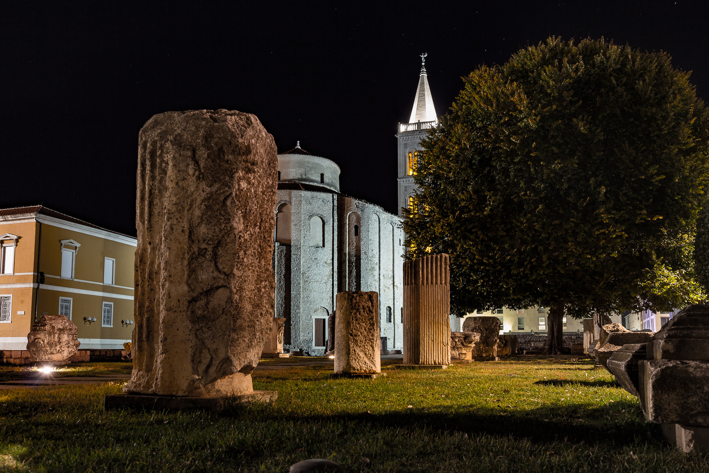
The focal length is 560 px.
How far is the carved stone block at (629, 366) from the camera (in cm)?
382.8
